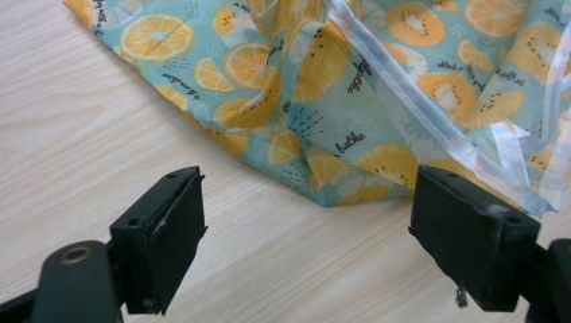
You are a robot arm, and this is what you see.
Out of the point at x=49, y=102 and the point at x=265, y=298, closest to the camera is the point at x=265, y=298.
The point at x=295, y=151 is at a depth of 176 mm.
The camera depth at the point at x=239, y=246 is 162 mm.
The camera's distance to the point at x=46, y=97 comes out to 198 mm.
